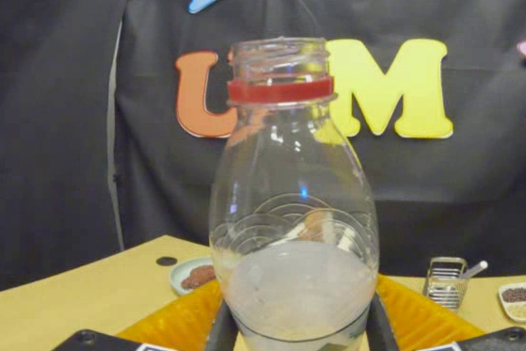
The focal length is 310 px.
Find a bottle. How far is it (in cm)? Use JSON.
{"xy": [293, 222], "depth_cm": 8.9}
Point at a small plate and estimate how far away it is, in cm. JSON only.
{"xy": [197, 262], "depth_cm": 67.0}
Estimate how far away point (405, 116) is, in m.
0.717
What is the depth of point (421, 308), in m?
0.100
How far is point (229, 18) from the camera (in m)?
0.927
